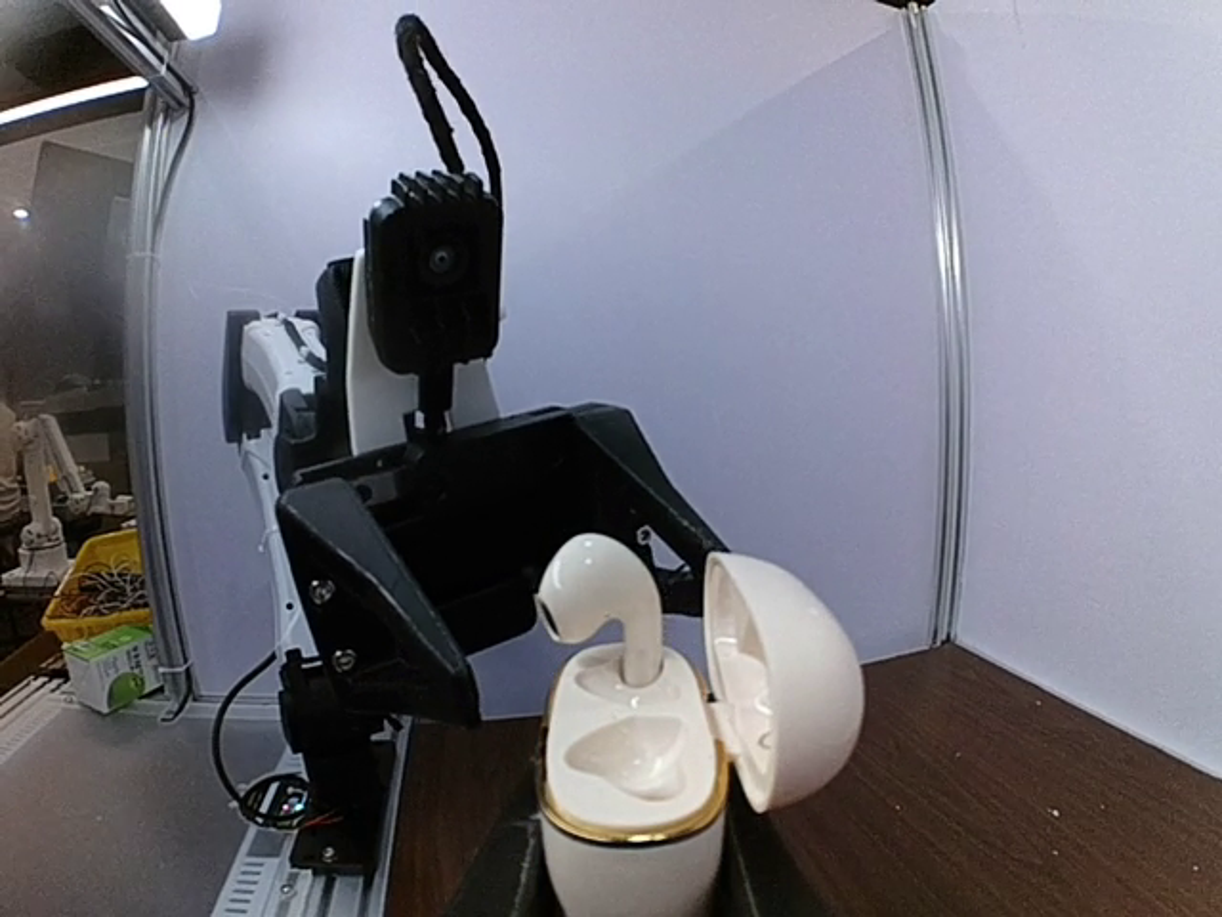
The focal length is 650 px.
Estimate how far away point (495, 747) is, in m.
0.596
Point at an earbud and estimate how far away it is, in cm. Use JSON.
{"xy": [596, 583], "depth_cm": 9.2}
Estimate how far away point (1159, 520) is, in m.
0.495
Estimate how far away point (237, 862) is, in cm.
37.1
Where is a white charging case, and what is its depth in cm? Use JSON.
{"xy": [634, 768], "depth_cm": 7.1}
